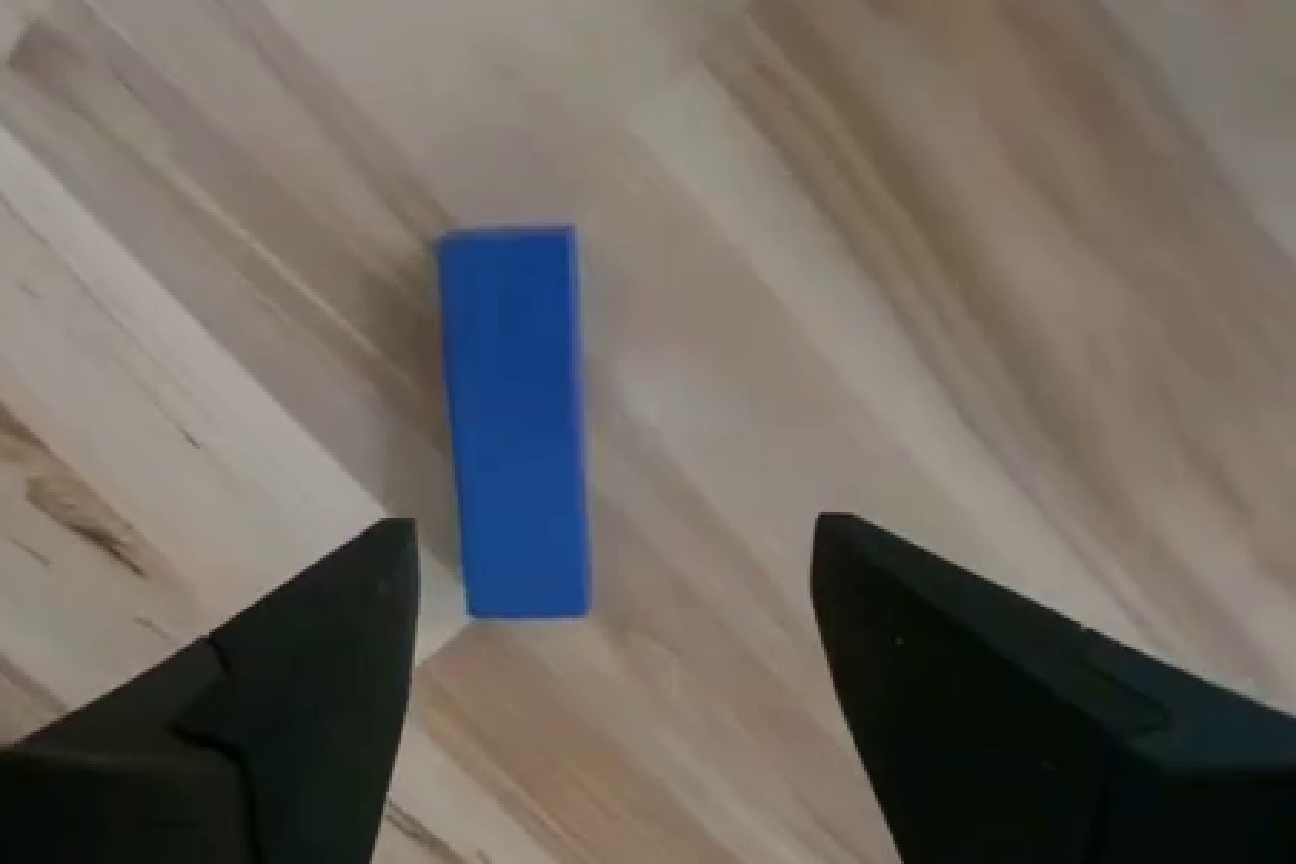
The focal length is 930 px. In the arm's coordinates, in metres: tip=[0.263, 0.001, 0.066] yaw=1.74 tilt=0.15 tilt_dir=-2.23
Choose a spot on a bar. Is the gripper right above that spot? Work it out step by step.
Bar: pixel (519, 421)
Going straight down, the gripper lands at: (633, 392)
Offset right in the picture ≈ -0.022 m
Offset up in the picture ≈ -0.004 m
Picture right, in the arm's axes = (cos(yaw), sin(yaw)) = (cos(1.74), sin(1.74)) = (-0.168, 0.986)
Picture up, in the arm's axes = (-sin(yaw), cos(yaw)) = (-0.986, -0.168)
Move = offset right × picture right + offset up × picture up = -0.022 × (-0.168, 0.986) + (-0.004) × (-0.986, -0.168) = (0.008, -0.021) m
Goal = tip + move = (0.263, 0.001) + (0.008, -0.021) = (0.271, -0.020) m
Length of the move = √(0.008² + (-0.021)²) = 0.022 m
Lined up (within 0.02 m)? 0.022 ≥ 0.02, so no
